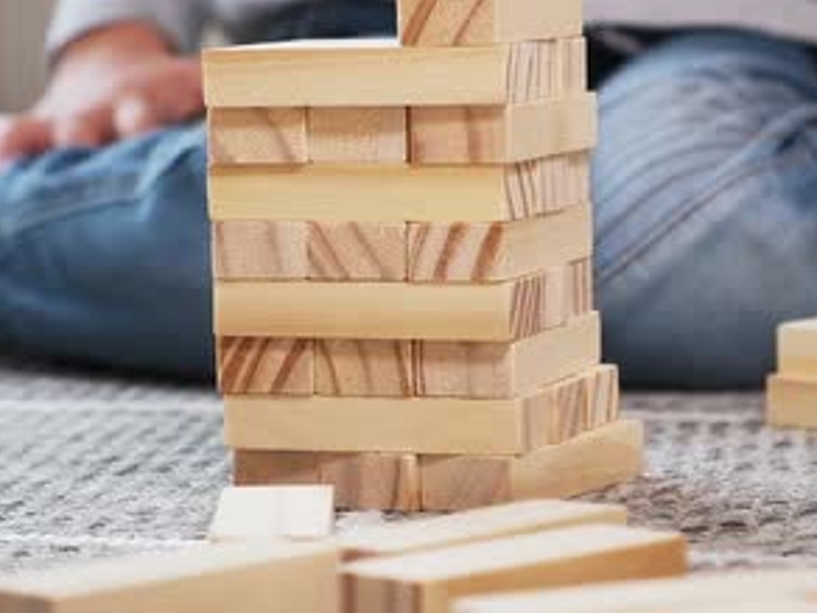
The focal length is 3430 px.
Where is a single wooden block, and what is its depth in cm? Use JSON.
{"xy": [421, 421], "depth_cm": 89.0}
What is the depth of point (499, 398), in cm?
88.3
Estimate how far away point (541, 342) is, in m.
0.897
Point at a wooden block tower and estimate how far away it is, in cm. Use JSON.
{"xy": [412, 258], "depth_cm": 88.2}
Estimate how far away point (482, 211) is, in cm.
87.6
